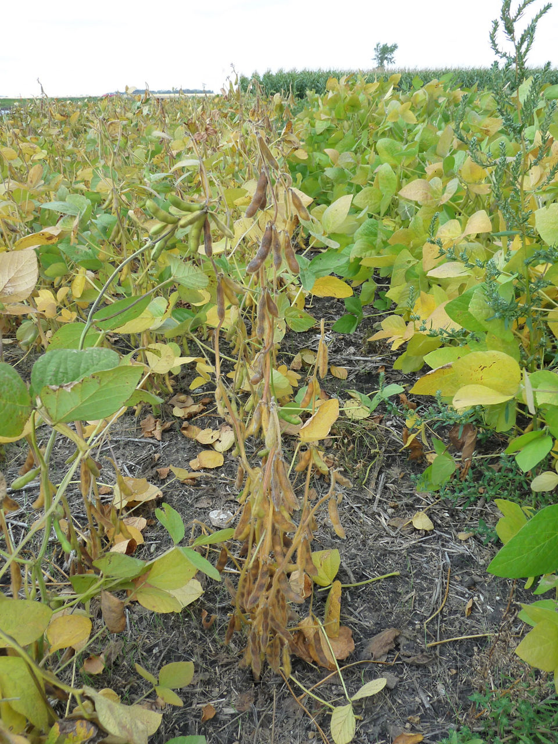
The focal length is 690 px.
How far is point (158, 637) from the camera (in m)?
0.815
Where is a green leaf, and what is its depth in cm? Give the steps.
Position in the image: (92, 395)
Opposite edges: (47, 411), (140, 376)
Size in pixels = sqrt((140 - 47)^2 + (411 - 376)^2) = 99 px
Physical size: about 7.9 cm
Depth = focal length * physical size / size in pixels = 690 * 7.9 / 99 = 55.1 cm
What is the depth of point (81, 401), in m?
0.542
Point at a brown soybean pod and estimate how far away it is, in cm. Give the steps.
Position in the image: (262, 250)
Opposite edges: (251, 273), (272, 223)
Size in pixels = sqrt((272 - 251)^2 + (273 - 223)^2) = 54 px
Physical size: about 4.5 cm
Depth = focal length * physical size / size in pixels = 690 * 4.5 / 54 = 57.5 cm
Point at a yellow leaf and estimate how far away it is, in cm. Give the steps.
Position in the image: (489, 372)
Opposite edges: (453, 363), (520, 379)
Size in pixels = sqrt((520 - 453)^2 + (379 - 363)^2) = 69 px
Physical size: about 7.5 cm
Depth = focal length * physical size / size in pixels = 690 * 7.5 / 69 = 75.0 cm
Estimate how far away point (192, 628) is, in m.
0.832
